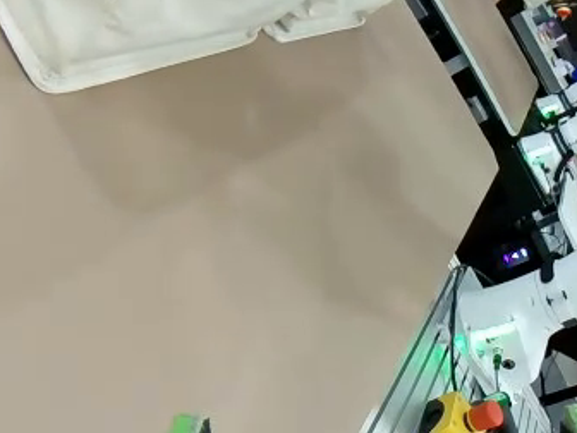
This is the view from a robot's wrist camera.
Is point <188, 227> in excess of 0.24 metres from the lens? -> Yes
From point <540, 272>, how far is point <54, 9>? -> 0.867 metres
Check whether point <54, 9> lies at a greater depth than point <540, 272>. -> No
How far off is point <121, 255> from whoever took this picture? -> 0.355 metres
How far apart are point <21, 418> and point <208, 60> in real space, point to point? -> 0.339 metres
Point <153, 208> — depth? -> 0.391 metres
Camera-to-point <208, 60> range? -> 0.512 metres
